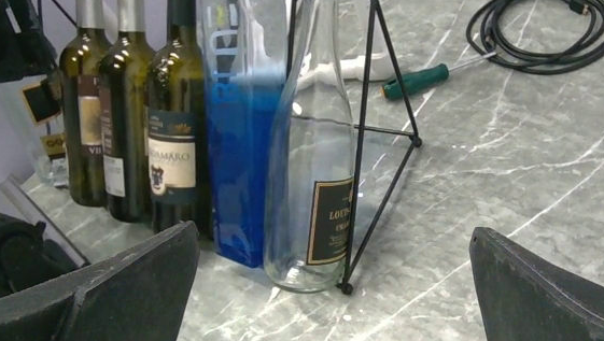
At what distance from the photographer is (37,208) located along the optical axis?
0.735 metres

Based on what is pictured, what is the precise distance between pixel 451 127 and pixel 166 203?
337 millimetres

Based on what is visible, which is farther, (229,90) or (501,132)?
(501,132)

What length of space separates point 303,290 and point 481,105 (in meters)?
0.307

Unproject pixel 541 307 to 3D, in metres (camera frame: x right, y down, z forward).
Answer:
(0.048, 0.028, 0.089)

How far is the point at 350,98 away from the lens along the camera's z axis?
0.631m

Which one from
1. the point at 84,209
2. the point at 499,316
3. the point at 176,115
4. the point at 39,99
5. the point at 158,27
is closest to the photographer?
the point at 499,316

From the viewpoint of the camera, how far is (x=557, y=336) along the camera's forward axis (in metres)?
0.082

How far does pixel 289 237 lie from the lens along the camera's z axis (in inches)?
16.97

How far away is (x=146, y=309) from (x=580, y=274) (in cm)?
40.8

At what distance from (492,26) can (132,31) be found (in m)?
0.445

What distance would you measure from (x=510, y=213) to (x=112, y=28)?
0.510 meters

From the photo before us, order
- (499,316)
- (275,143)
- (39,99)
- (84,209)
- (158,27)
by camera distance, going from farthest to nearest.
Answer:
(158,27) > (84,209) > (39,99) > (275,143) > (499,316)

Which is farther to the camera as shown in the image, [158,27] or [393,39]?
[158,27]

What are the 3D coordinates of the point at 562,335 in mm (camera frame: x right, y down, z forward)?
(47, 30, 80)

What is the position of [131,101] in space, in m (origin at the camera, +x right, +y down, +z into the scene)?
(-0.189, -0.077, 0.546)

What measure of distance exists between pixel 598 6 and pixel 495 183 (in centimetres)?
29.1

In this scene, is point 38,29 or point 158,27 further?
point 158,27

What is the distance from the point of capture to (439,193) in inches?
19.63

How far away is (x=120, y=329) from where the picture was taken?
0.104 metres

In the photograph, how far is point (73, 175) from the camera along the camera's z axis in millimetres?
629

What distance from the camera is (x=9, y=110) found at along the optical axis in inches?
29.84

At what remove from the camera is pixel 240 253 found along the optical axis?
49.6cm
